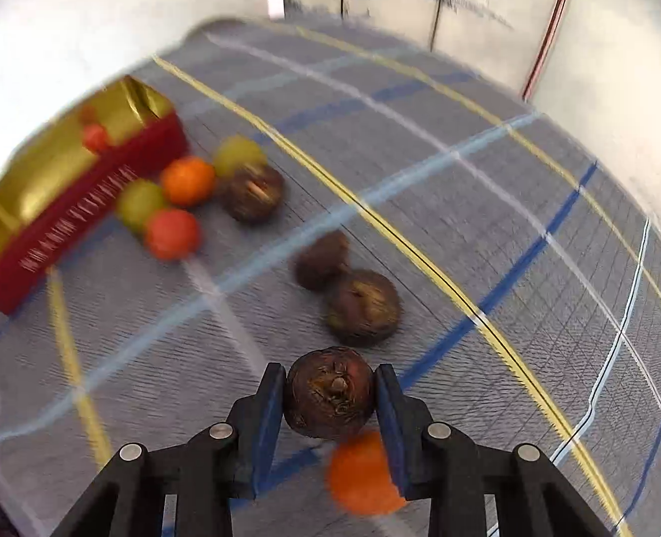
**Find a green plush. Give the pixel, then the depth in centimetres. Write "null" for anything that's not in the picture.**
null

**4 centimetres — is the dark brown fruit located at (329, 400) closer than that to the camera? Write "null" for anything that's not in the picture.**
Nope

**Who's farther from the camera here, the surface at (221, 232) or the orange fruit located at (362, 475)? Write "null" for anything that's not in the picture.**
The surface at (221, 232)

